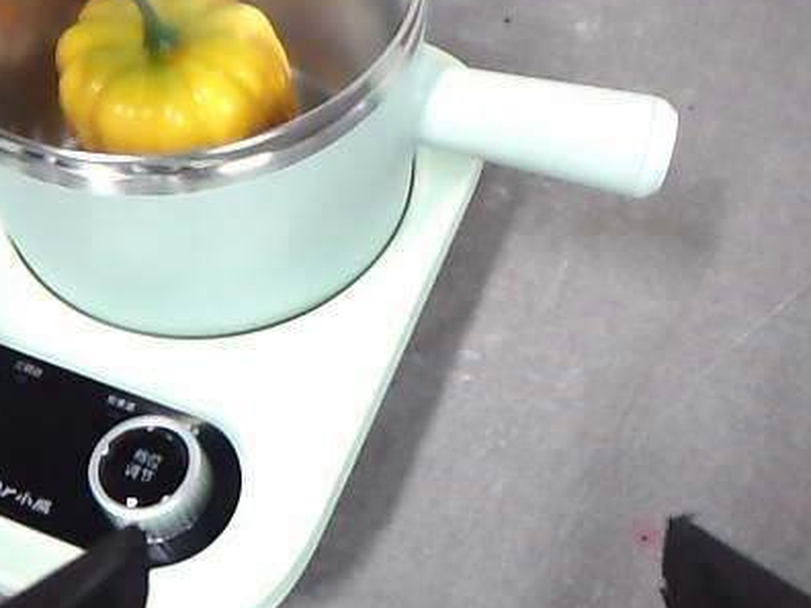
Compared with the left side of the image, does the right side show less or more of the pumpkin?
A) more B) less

B

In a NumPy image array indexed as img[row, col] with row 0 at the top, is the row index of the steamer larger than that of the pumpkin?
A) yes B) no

A

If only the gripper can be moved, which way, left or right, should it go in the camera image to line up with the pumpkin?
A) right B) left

B

